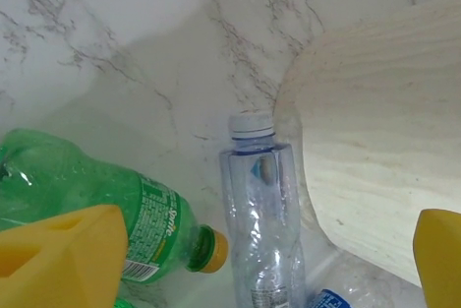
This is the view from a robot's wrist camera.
Query: i need the depth for the green label at (152, 235)
(in inches)
Result: That's 8.5 in.
Query: Tell me how long the green label at (152, 235) is, end to end. (in inches)
Result: It's about 2.2 in long.
Query: Please compute the straight-line distance between the green bottle at (41, 177) and the green label at (152, 235). (in inches)
Result: Close to 2.6 in.
